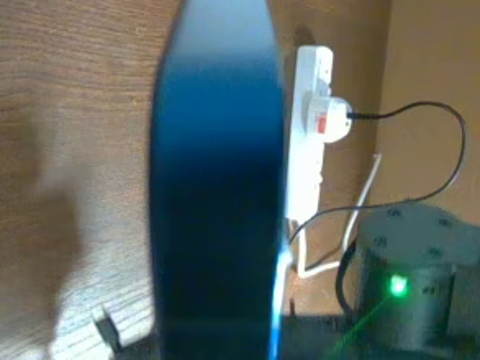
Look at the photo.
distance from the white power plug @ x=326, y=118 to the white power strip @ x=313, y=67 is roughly 6.2 centimetres
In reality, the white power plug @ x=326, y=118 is 4.7 centimetres wide.
